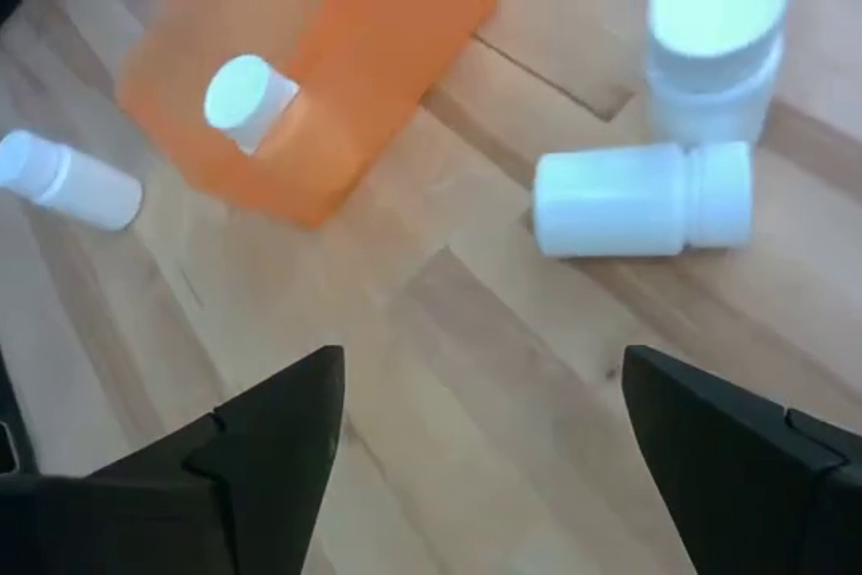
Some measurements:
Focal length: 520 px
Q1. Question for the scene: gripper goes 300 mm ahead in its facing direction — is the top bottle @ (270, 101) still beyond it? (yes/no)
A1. No.

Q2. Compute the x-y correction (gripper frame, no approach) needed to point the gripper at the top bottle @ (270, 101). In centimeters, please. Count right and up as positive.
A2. [-8.5, 5.2]

